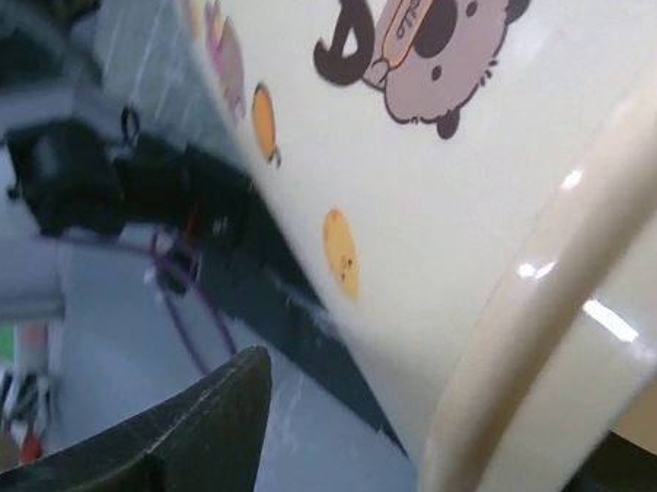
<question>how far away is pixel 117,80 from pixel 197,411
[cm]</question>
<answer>Close to 70.4cm.</answer>
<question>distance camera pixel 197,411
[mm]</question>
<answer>Depth: 101mm.</answer>
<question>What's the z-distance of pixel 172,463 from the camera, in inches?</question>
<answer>About 3.4in.</answer>
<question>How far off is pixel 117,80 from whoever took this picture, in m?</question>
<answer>0.739m from the camera.</answer>
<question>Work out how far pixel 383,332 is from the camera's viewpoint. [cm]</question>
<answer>That's 10.1cm.</answer>
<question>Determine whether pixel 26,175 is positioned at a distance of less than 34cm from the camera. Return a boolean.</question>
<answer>False</answer>
